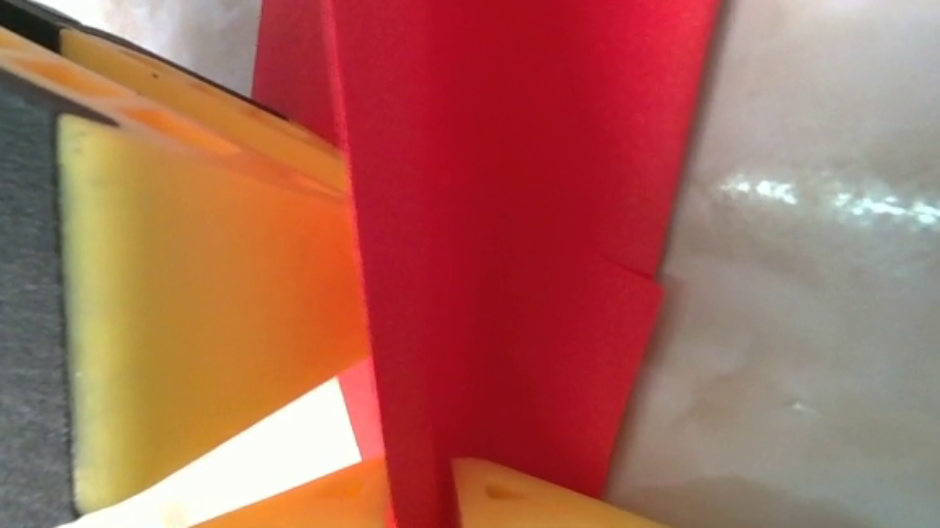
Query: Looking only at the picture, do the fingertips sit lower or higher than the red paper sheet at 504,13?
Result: Lower.
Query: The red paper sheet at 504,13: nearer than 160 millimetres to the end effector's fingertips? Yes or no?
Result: Yes.
